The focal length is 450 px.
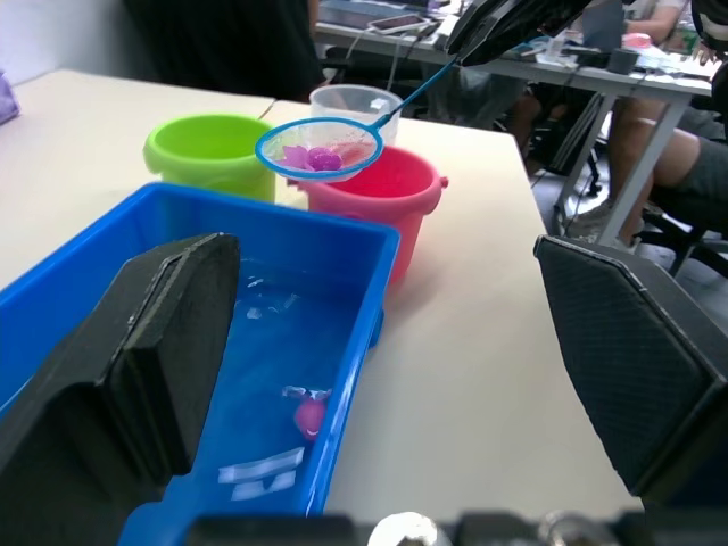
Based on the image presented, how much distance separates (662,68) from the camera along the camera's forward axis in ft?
3.563

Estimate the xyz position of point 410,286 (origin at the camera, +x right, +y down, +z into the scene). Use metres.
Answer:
(0.040, 0.010, 0.371)

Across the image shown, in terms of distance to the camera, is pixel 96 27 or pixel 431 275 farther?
pixel 96 27

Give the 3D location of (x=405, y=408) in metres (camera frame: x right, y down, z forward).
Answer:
(0.027, 0.082, 0.271)

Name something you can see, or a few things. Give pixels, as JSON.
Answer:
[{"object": "clear cup", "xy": [352, 105]}]

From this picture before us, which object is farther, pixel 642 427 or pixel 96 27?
pixel 96 27

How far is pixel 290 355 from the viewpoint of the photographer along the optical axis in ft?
0.932

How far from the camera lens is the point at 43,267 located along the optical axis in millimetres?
237

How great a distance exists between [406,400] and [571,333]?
0.205 metres

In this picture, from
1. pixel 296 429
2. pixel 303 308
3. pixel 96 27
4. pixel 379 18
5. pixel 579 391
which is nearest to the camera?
pixel 579 391

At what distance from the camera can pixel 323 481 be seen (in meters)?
0.164

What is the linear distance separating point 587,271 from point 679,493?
0.035m

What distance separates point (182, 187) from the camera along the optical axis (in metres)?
0.319

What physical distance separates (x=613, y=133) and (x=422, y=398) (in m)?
1.393

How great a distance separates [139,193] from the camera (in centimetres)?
30.6

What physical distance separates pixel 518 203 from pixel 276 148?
0.300 m

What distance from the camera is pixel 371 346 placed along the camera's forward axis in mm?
308

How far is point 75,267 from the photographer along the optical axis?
0.256m
